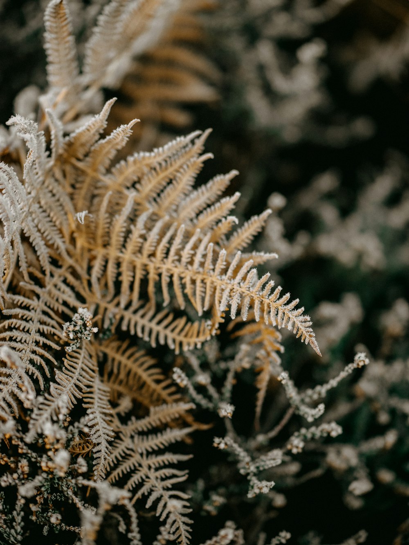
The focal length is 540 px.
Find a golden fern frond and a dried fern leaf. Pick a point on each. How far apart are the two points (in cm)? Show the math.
Golden fern frond: pixel (200, 278), depth ≈ 30.3 cm
Dried fern leaf: pixel (99, 424), depth ≈ 29.0 cm
Difference in the image plane ≈ 9.4 cm
Depth difference = 30.3 − 29.0 = 1.3 cm
Total distance = √(difference in the image plane² + depth difference²) = √(9.4² + 1.3²) = 9.5 cm
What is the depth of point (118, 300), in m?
0.34
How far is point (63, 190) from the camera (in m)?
0.33
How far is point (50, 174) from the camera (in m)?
0.33
